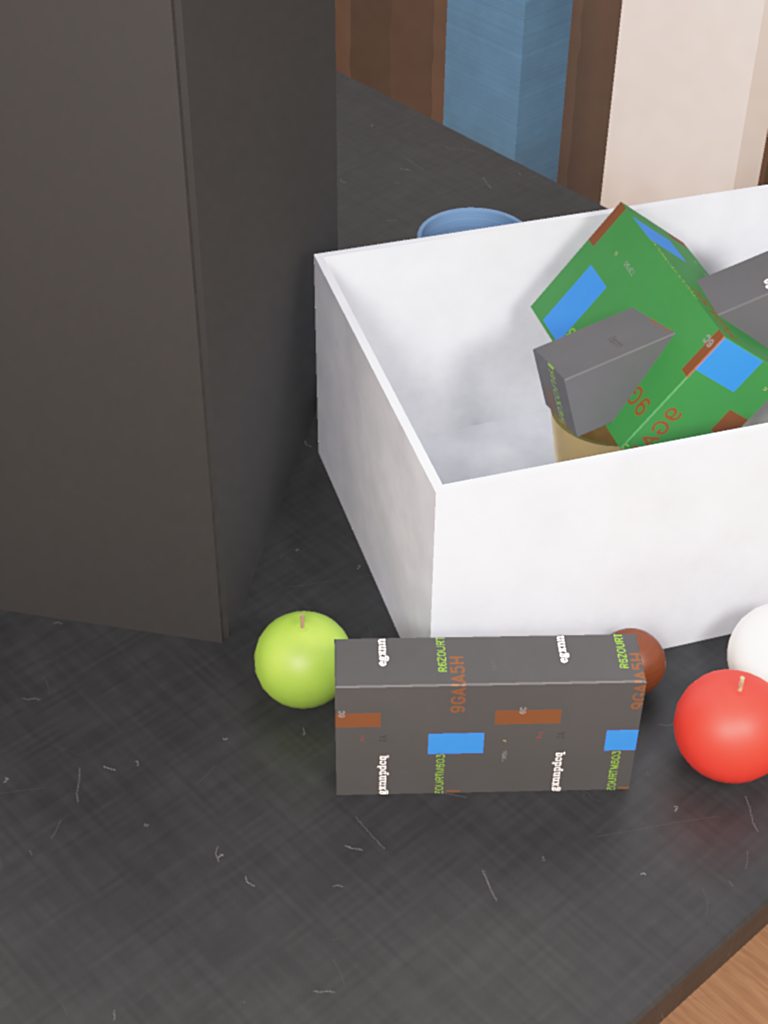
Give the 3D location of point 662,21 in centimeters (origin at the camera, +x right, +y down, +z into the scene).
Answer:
(39.8, -70.1, 230.2)

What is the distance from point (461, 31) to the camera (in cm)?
258.2

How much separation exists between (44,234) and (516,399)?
0.45 m

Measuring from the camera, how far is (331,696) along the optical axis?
983 millimetres

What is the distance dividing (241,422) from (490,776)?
0.27 m

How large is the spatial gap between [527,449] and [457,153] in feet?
1.51

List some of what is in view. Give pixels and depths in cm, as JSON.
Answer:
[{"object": "box", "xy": [666, 290], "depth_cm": 102.1}]

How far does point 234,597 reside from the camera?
1.05 meters

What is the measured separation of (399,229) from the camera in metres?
1.44

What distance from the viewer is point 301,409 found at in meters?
1.18

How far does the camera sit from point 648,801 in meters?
0.95

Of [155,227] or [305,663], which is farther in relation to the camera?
[305,663]

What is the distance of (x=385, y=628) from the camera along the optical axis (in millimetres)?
1055

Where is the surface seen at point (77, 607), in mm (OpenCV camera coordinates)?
(-200, 62, 1049)

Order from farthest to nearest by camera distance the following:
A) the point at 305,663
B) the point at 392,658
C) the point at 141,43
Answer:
the point at 305,663 > the point at 392,658 > the point at 141,43

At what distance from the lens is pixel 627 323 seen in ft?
3.36

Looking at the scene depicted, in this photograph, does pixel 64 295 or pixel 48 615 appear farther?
pixel 48 615

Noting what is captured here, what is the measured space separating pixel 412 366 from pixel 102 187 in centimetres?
37.1
